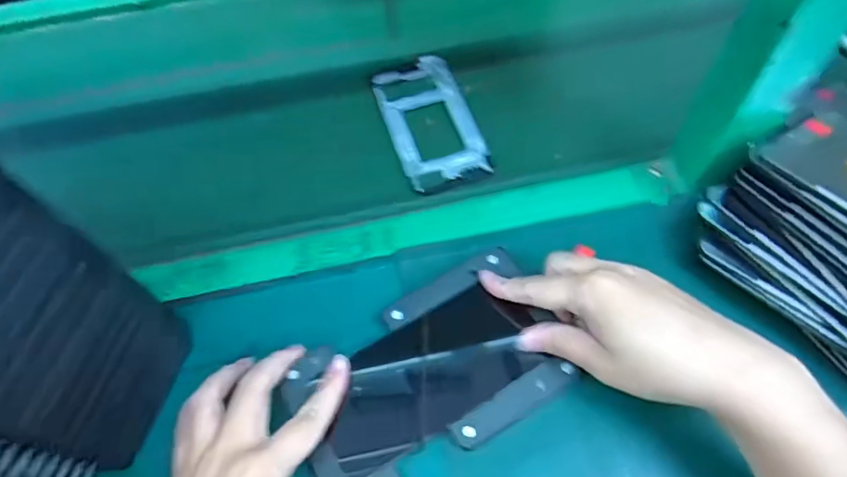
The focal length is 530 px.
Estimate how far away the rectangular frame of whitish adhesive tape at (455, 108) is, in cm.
49.4
